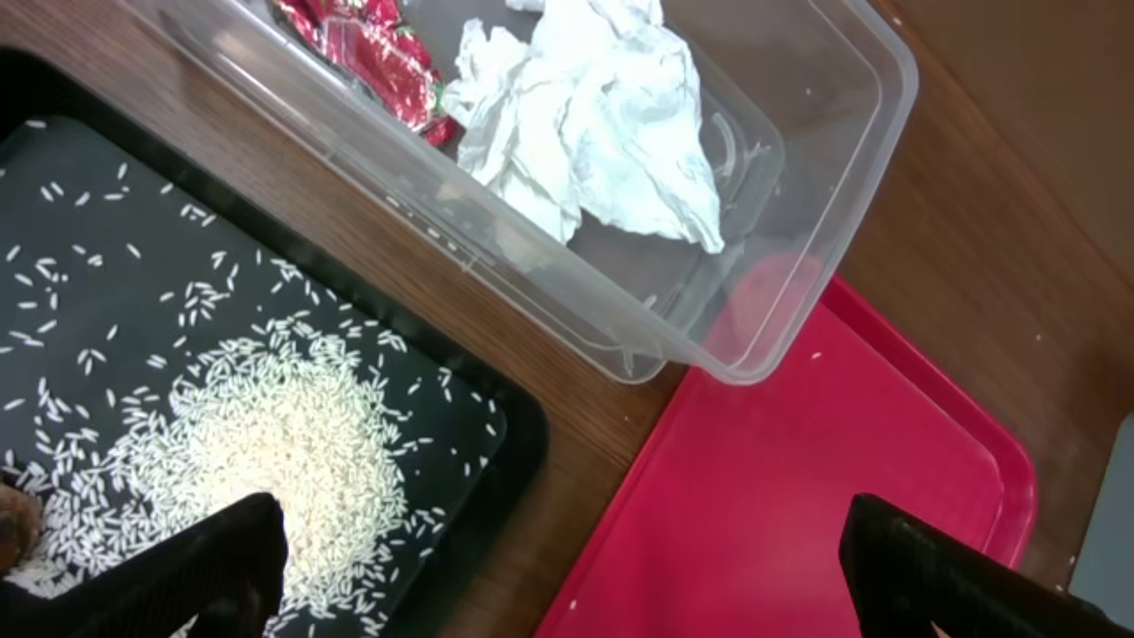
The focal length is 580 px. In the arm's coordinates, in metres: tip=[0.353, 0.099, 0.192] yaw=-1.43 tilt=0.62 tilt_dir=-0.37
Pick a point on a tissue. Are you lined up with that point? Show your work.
Tissue: at (573, 105)
Where the gripper would land if it went straight down: (431, 416)
Error right in the picture ~ 0.063 m
Error up in the picture ~ 0.159 m
Picture right, in the arm's axes = (cos(yaw), sin(yaw)) = (cos(-1.43), sin(-1.43)) = (0.140, -0.990)
Picture up, in the arm's axes = (-sin(yaw), cos(yaw)) = (0.990, 0.140)
Move = error right * picture right + error up * picture up = 0.063 * (0.140, -0.990) + 0.159 * (0.990, 0.140) = (0.166, -0.040) m
New position = tip + move = (0.353, 0.099) + (0.166, -0.040) = (0.519, 0.059) m
Length of the move = sqrt(0.166**2 + (-0.040)**2) = 0.171 m
Lined up (within 0.02 m)? 0.171 >= 0.02, so no
